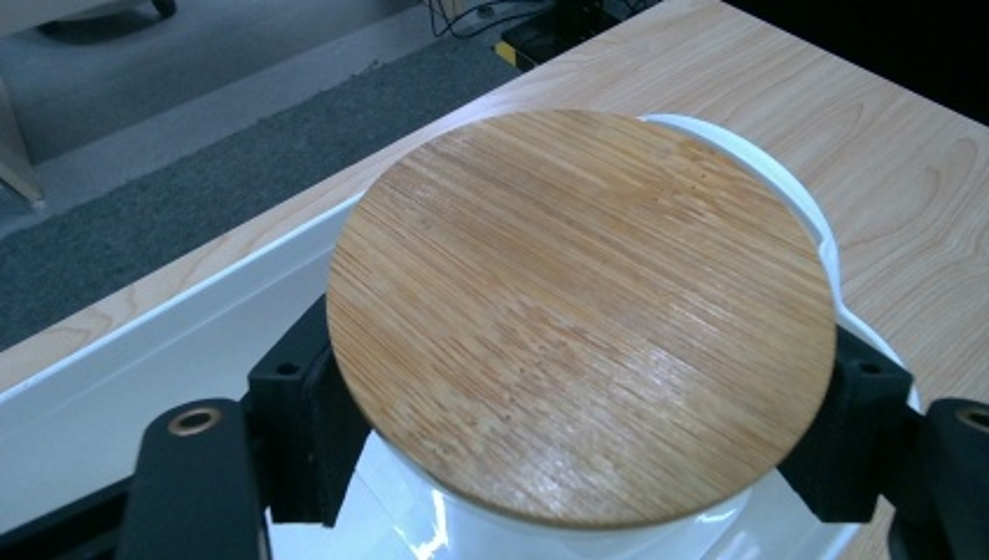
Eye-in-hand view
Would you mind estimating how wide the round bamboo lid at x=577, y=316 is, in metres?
Roughly 0.069 metres.
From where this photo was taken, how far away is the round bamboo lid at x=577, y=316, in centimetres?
About 6.9 centimetres from the camera.
